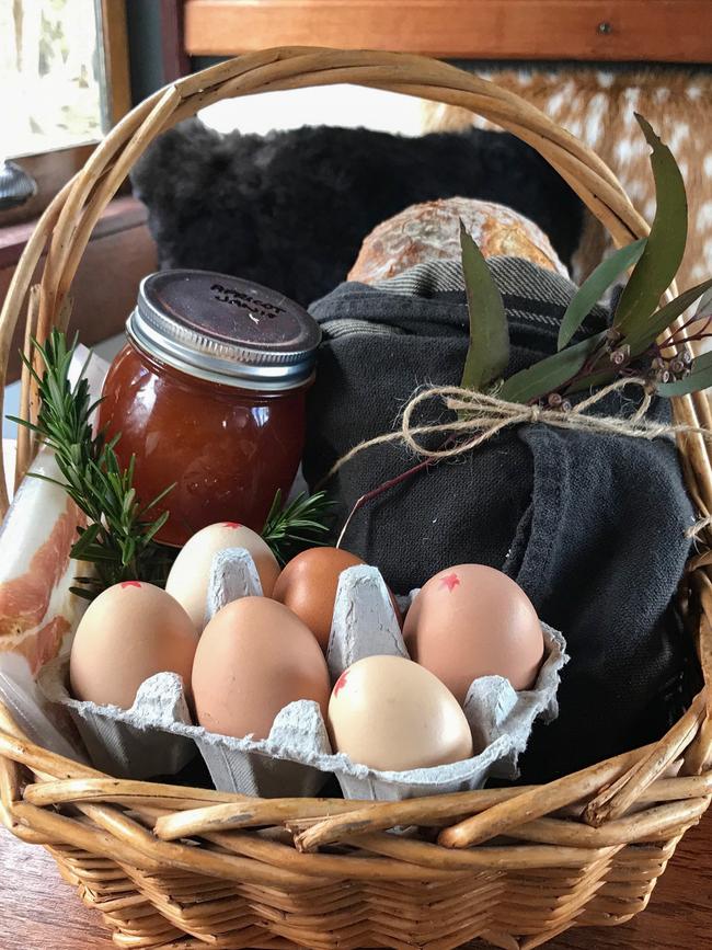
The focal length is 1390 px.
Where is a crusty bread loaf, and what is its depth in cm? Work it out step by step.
Pixel: (445, 238)
Opposite edges: (362, 244), (541, 231)
Span in pixels = √((541 - 362)² + (244 - 231)²) = 179 px
Physical span ≈ 8.6 cm
Distance from the camera = focal length × physical span / span in pixels = 1390 × 8.6 / 179 = 66.8 cm
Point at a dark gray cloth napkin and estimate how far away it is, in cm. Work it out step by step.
Pixel: (515, 499)
Opposite edges: (353, 284), (673, 718)
Span in pixels = √((673 - 353)² + (718 - 284)²) = 539 px
Physical span ≈ 19.5 cm
Distance from the camera = focal length × physical span / span in pixels = 1390 × 19.5 / 539 = 50.3 cm
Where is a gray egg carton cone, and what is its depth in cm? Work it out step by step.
Pixel: (305, 720)
Opposite edges: (68, 702), (554, 707)
Span in pixels = √((554 - 68)² + (707 - 702)²) = 486 px
Physical span ≈ 15.0 cm
Distance from the camera = focal length × physical span / span in pixels = 1390 × 15.0 / 486 = 42.9 cm
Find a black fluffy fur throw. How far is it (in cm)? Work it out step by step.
Pixel: (325, 195)
Opposite edges: (148, 205), (562, 182)
Span in pixels = √((562 - 148)² + (205 - 182)²) = 415 px
Physical span ≈ 26.1 cm
Distance from the camera = focal length × physical span / span in pixels = 1390 × 26.1 / 415 = 87.4 cm
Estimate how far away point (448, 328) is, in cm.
55.1
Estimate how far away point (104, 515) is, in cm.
52.3
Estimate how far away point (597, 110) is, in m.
0.886
